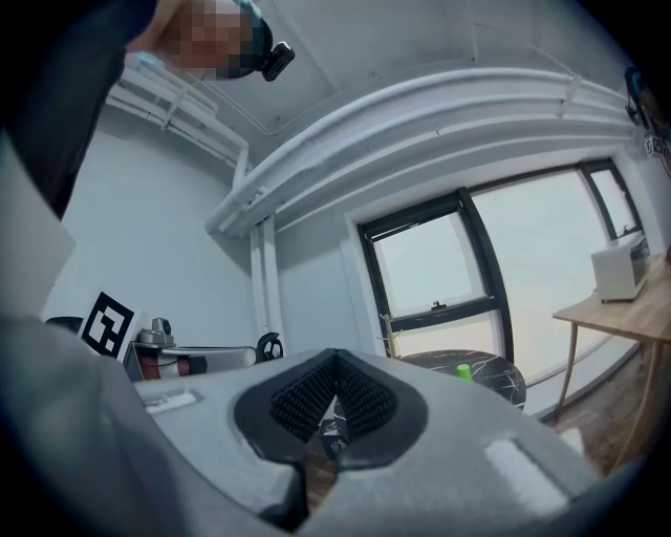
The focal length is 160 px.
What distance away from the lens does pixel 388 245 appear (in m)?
1.342

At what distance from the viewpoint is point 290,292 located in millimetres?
1328

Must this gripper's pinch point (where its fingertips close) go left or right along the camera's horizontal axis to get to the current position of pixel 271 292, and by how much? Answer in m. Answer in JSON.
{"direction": "left", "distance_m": 0.492}

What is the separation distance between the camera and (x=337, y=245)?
1.176 meters

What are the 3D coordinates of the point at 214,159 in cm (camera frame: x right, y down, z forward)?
(-145.0, -128.6, 136.6)

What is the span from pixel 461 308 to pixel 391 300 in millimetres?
554

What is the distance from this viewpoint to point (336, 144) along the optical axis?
83.3cm

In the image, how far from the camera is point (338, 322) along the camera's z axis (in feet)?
3.594

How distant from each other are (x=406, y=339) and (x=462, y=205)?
3.834 ft

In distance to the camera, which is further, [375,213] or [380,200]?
[375,213]

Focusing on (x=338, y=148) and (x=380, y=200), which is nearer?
(x=338, y=148)

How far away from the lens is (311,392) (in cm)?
7.7

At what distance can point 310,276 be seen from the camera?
49.22 inches

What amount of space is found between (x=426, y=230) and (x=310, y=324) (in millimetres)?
1219

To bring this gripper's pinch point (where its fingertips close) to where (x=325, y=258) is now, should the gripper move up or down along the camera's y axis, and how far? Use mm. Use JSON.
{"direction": "up", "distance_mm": 132}

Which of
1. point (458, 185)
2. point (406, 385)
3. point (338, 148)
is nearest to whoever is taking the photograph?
point (406, 385)

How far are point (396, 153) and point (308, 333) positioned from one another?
149.4cm

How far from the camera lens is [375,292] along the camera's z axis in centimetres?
124.4

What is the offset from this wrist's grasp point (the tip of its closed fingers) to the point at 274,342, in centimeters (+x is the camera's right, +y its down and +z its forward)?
(-33.5, 34.6, 67.2)

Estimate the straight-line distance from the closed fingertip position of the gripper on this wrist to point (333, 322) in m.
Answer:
1.060

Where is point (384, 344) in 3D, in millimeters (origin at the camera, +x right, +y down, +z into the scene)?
(367, 593, 1144)

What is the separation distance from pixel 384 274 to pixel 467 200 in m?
0.909

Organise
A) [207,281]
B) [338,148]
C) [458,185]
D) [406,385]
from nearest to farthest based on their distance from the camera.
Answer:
[406,385] → [338,148] → [458,185] → [207,281]

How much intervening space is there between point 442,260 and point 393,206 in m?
0.589

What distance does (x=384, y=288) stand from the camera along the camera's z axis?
1271 millimetres

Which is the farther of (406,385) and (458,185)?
(458,185)

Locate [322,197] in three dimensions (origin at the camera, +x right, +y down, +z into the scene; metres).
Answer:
(-0.128, -0.607, 1.280)
